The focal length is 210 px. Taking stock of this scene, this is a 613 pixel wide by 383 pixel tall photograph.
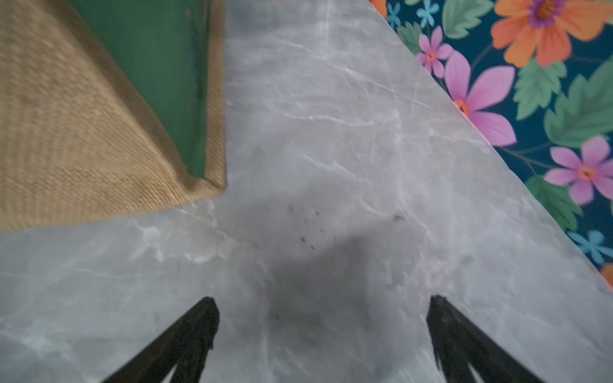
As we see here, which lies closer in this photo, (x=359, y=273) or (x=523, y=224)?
(x=359, y=273)

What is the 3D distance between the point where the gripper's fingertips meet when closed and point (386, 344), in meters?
0.07

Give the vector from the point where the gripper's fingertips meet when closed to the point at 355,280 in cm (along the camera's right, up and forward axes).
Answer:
(2.6, -1.0, 5.8)

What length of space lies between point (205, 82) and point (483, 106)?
31.5 centimetres

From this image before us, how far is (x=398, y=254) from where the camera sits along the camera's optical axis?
161mm

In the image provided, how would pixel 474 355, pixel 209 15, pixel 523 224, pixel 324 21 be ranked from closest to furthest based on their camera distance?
pixel 474 355 → pixel 523 224 → pixel 209 15 → pixel 324 21

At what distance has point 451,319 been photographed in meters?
0.08

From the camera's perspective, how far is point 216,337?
13.4 centimetres

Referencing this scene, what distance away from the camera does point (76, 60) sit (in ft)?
0.21

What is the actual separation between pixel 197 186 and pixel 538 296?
263mm

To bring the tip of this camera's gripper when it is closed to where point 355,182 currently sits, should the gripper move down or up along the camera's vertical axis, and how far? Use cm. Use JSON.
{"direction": "up", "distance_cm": 5.5}

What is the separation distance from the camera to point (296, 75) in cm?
22.9

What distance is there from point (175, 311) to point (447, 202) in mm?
217

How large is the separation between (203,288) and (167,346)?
8.0 cm

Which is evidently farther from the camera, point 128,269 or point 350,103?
point 350,103

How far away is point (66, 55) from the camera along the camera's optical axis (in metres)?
0.06

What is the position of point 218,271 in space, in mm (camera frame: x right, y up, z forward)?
(-64, -54, 148)

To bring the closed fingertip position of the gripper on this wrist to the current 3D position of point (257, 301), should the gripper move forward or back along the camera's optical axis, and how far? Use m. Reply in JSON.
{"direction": "forward", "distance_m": 0.048}

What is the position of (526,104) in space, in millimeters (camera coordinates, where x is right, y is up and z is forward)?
(229, 83, 229)

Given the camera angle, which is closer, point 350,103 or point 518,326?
point 518,326

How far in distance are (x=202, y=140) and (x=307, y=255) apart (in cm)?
12.2

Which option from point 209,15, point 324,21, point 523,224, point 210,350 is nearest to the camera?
point 210,350

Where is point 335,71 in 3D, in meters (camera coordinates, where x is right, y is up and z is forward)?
(0.026, 0.119, 0.237)

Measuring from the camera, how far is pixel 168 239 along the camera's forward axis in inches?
6.00

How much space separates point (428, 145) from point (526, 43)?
14.0 centimetres

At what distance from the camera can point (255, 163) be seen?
18.3 cm

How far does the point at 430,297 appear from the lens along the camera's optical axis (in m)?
0.15
